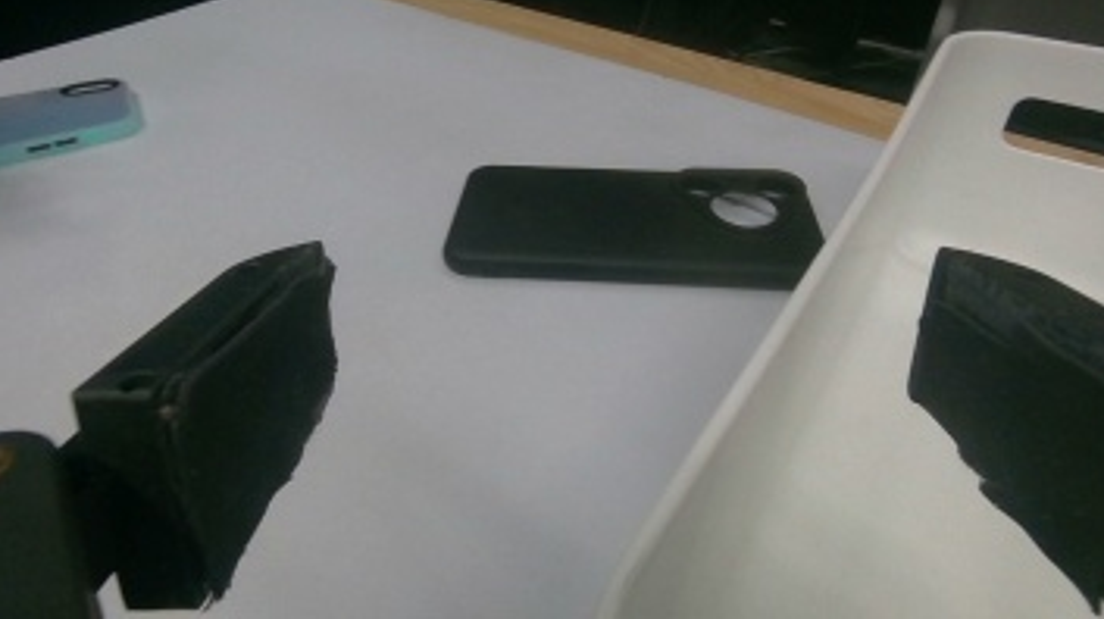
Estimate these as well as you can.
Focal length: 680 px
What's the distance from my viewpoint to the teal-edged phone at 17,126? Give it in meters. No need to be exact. 0.38 m
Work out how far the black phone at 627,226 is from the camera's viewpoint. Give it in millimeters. 299 mm
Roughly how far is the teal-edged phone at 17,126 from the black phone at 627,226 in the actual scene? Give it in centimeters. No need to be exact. 35 cm
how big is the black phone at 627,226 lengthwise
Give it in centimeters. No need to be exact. 16 cm
